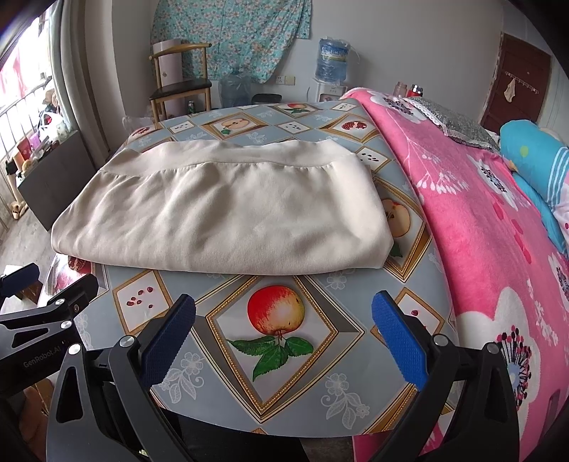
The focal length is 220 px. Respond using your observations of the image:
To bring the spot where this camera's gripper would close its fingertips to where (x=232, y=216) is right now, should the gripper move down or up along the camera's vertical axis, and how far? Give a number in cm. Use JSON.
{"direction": "up", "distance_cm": 5.9}

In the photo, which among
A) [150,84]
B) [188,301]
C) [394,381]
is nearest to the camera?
[188,301]

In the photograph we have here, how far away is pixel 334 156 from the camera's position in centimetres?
33.9

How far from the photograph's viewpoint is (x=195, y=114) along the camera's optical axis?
1.780 ft

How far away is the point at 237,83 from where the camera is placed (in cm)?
142.2

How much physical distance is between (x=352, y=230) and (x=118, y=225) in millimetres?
302

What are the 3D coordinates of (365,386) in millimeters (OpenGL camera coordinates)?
(78, -141, -159)

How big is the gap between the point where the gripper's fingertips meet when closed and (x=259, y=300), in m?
0.093

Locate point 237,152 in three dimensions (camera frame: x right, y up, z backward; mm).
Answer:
(-69, 130, -324)

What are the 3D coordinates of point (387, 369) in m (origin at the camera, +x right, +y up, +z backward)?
(0.104, -0.131, -0.168)

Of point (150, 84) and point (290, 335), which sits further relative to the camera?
point (150, 84)

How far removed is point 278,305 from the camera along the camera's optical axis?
0.697 ft

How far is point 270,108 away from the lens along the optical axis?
56.7 cm

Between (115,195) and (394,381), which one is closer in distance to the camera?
(394,381)

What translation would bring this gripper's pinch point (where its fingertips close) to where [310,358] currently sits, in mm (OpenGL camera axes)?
(26, -77, -49)

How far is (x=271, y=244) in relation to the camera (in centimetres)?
22.1

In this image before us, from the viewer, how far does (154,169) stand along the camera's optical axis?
12.31 inches

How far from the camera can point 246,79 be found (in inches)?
56.43

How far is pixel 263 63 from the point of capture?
145.7 cm

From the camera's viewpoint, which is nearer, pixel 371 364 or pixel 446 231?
pixel 371 364

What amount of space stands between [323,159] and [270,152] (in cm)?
8.7

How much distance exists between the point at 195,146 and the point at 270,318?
30.2cm

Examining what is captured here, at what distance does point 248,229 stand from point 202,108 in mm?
1920

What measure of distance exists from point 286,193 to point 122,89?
171.3 centimetres

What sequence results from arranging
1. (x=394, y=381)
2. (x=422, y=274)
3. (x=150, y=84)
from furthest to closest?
1. (x=150, y=84)
2. (x=422, y=274)
3. (x=394, y=381)

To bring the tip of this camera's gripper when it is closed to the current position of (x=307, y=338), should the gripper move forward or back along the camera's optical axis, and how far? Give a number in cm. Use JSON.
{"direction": "forward", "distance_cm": 6.2}

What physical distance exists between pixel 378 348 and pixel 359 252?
102 millimetres
